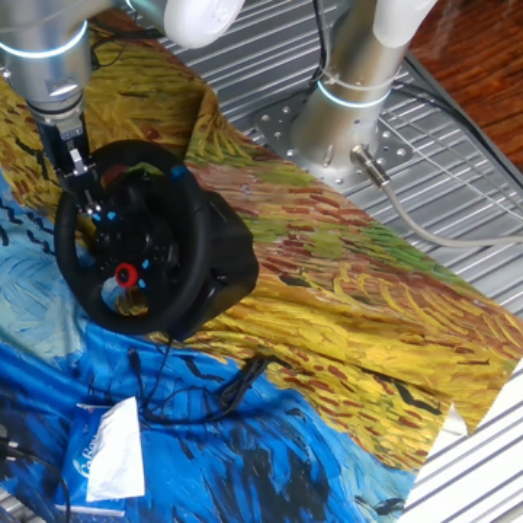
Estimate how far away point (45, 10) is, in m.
0.628
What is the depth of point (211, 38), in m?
0.654
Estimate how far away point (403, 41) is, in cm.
96.4
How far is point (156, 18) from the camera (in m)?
0.634
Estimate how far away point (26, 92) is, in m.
0.726
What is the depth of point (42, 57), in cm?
67.7
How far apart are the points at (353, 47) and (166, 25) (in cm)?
45.1
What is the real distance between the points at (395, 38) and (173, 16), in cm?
46.5
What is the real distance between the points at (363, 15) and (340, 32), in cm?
6.3
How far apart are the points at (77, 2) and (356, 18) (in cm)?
46.5
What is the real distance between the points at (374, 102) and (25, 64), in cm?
60.7
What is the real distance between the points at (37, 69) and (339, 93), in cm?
55.0
